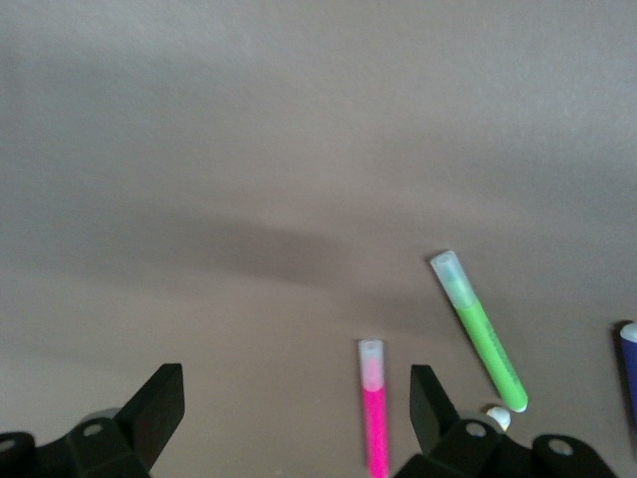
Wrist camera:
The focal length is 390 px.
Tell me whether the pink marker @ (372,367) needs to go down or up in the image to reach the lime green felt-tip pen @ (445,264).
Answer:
up
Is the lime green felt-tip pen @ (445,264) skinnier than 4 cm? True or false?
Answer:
true
